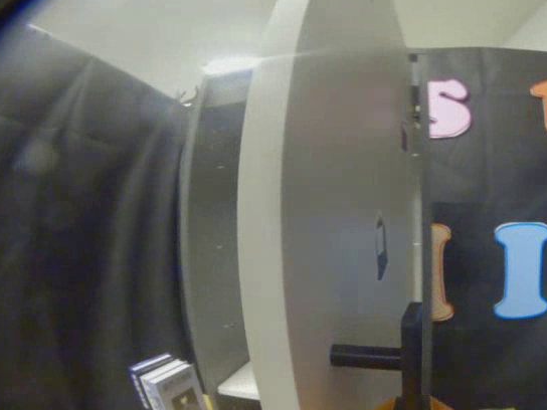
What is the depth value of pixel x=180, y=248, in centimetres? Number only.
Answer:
117.2
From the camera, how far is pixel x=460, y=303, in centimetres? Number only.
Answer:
71.5
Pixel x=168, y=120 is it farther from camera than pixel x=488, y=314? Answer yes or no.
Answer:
Yes.
